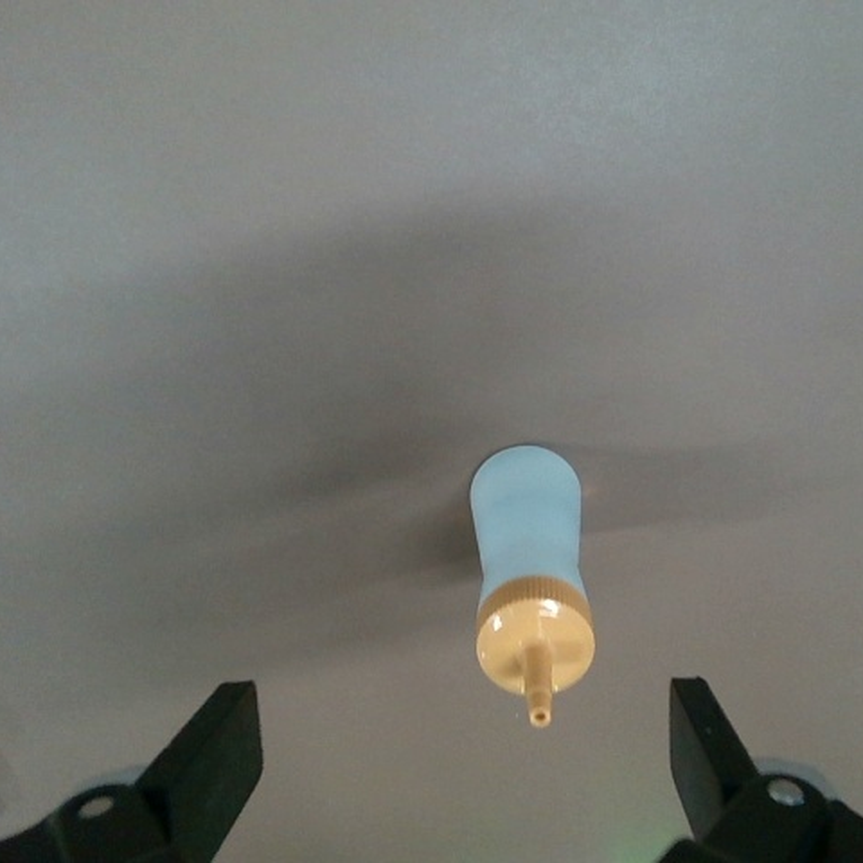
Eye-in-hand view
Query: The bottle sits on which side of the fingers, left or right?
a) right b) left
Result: a
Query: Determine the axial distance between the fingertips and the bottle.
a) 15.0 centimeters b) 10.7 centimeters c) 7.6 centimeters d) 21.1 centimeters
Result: a
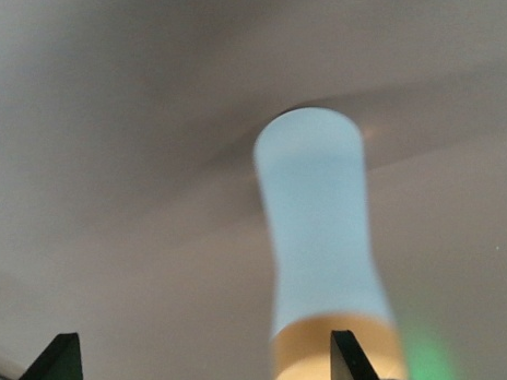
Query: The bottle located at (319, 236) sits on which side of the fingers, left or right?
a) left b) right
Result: b
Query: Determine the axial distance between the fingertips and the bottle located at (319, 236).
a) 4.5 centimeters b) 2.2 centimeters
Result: a
